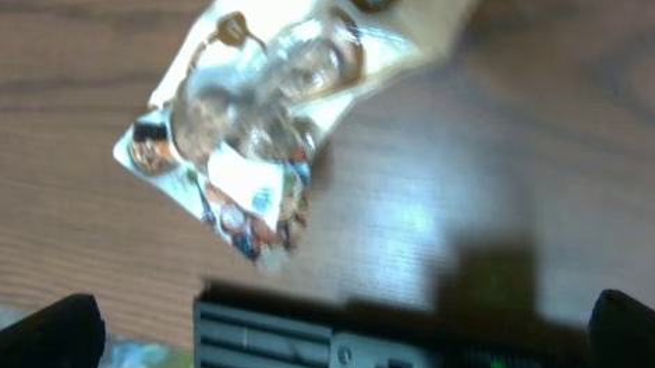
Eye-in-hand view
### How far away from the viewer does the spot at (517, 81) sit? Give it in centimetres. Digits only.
25.6

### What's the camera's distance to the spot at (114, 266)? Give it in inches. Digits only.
14.3

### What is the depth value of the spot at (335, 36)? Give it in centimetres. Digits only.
23.4

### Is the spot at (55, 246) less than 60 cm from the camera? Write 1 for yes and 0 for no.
1

